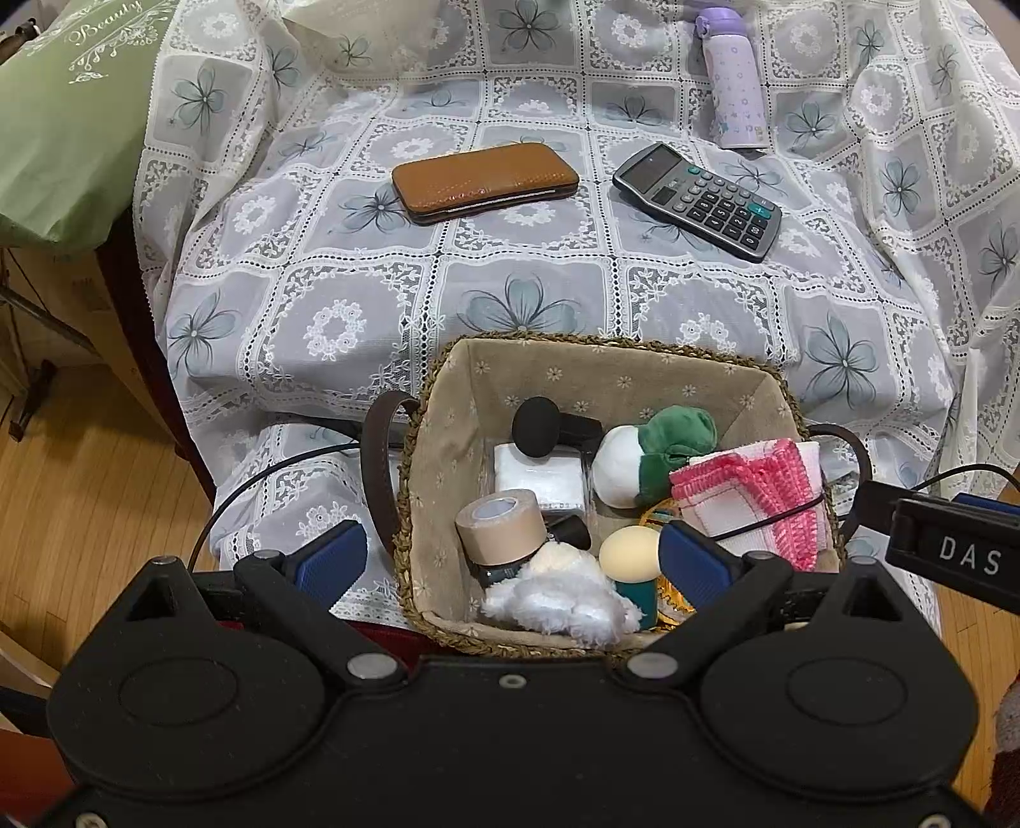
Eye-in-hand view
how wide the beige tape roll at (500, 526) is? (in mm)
About 47 mm.
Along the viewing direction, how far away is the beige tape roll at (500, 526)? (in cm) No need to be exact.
About 25 cm.
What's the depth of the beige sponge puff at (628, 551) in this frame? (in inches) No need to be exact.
About 10 in.
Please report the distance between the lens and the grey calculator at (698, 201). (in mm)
About 362 mm.
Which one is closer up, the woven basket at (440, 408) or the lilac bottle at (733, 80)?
The woven basket.
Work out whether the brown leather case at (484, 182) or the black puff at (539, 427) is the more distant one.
The brown leather case.
